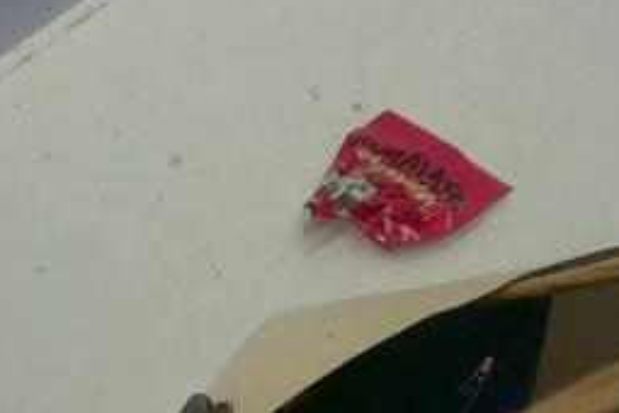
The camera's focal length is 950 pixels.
the red wrapper near (401, 183) depth estimate (millimetres):
487
the red wrapper near (401, 183) - width (millimetres):
77
